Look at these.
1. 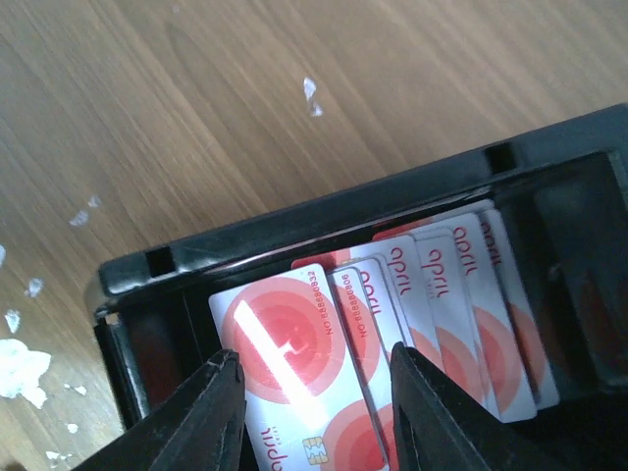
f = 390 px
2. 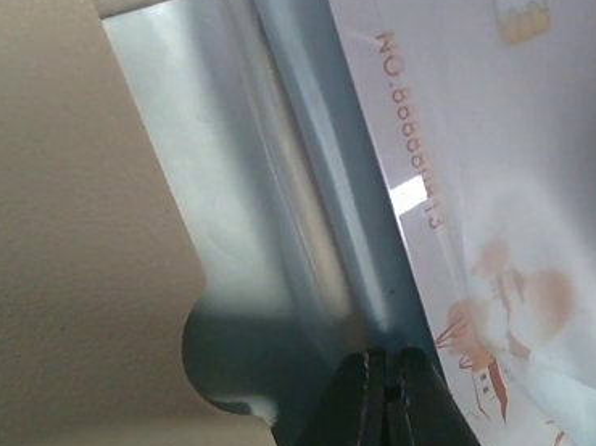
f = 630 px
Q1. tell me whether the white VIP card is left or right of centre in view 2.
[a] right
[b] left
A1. a

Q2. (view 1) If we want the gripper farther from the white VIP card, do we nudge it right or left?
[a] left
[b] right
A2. a

